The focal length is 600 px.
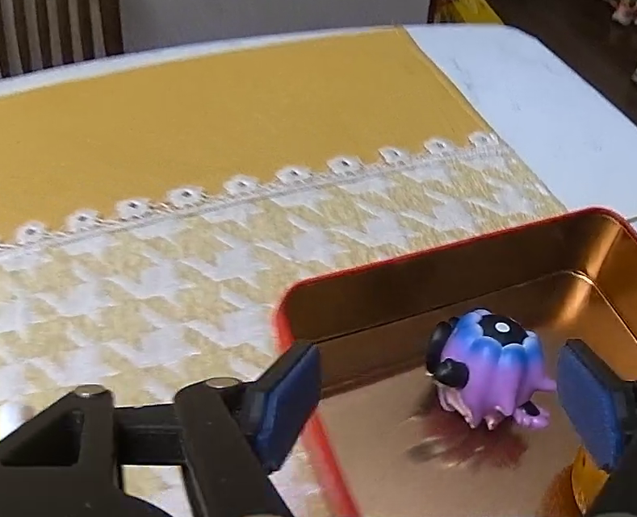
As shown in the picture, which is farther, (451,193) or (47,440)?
(451,193)

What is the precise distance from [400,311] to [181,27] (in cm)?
104.4

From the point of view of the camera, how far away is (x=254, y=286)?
33.3 centimetres

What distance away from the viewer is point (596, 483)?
0.691 feet

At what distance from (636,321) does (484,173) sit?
0.15 metres

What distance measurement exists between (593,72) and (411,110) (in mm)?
1768

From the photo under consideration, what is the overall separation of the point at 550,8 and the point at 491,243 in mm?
2340

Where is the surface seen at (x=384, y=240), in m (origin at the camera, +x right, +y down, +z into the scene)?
(0.039, -0.010, 0.355)

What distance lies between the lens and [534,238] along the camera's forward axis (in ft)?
0.94

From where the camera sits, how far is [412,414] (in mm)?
280

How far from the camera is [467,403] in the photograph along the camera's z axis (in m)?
0.24

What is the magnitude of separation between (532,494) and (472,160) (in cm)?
23.5

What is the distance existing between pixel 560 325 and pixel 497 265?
61 mm

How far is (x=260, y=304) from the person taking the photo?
12.82 inches

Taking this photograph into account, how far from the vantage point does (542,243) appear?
0.29m

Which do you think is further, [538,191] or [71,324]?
[538,191]

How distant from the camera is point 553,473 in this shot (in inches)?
10.05

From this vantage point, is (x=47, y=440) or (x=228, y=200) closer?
(x=47, y=440)

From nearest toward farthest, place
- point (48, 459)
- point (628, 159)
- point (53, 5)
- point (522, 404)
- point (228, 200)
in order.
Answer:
point (48, 459) → point (522, 404) → point (228, 200) → point (628, 159) → point (53, 5)

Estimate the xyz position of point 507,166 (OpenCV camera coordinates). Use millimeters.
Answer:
(130, -63, 400)

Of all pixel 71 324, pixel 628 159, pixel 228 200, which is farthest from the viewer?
pixel 628 159

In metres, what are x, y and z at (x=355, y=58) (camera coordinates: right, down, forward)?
(0.028, -0.166, 0.485)

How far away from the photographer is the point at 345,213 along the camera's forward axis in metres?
0.37
